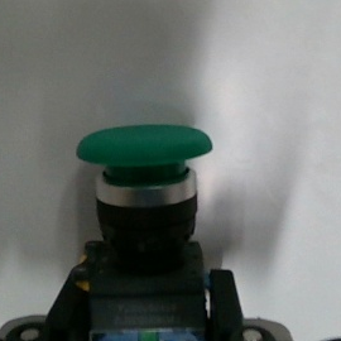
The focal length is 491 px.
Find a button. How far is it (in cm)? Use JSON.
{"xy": [144, 145], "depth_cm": 13.6}
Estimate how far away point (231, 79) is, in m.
0.169
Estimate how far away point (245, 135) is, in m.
0.171
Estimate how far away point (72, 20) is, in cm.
16.3
